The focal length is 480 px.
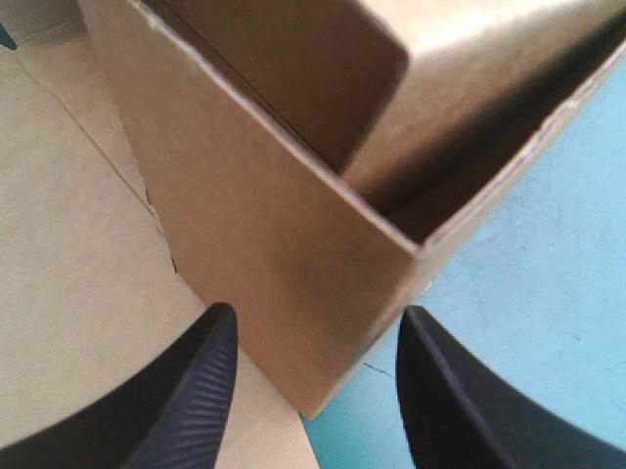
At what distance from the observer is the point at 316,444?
0.751ft

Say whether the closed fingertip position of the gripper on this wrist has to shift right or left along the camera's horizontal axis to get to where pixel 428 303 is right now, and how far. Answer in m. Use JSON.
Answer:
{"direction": "right", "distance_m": 0.060}

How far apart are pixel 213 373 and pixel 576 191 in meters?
0.258

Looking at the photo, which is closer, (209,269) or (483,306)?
(209,269)

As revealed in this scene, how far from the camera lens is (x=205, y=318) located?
10.8 centimetres

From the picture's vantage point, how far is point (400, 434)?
0.759 feet

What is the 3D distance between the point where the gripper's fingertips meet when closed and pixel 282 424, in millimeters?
131

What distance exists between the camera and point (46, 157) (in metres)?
0.285

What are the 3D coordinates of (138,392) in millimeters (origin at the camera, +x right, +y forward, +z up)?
(-28, 79, -29)

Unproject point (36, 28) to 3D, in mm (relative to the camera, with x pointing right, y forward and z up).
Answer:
(-178, 316, 119)

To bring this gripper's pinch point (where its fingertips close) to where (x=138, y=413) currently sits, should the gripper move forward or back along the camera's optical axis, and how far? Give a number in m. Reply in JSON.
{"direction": "back", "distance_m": 0.050}

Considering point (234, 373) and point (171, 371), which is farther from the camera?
point (234, 373)

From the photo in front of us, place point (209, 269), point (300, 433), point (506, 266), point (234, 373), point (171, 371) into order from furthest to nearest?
point (506, 266) > point (300, 433) > point (209, 269) > point (234, 373) > point (171, 371)

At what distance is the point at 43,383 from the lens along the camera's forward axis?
23.8cm

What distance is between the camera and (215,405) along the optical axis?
10.1 centimetres

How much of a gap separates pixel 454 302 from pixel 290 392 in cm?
9.8

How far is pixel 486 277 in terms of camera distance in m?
0.262

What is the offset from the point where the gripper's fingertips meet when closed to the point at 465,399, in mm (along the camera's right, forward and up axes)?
(23, -43, 2)

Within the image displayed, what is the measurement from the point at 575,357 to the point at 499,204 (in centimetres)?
8.8

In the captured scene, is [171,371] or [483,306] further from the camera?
[483,306]

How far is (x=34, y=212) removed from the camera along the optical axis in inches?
10.71

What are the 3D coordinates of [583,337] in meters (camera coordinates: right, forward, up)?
(0.139, 0.250, -0.065)

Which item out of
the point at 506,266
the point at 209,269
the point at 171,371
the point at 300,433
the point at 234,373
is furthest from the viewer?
the point at 506,266

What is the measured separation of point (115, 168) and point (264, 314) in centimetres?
16.2

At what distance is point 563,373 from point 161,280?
0.210 meters

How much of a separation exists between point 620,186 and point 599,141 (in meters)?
0.031

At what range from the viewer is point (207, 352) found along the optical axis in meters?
0.093
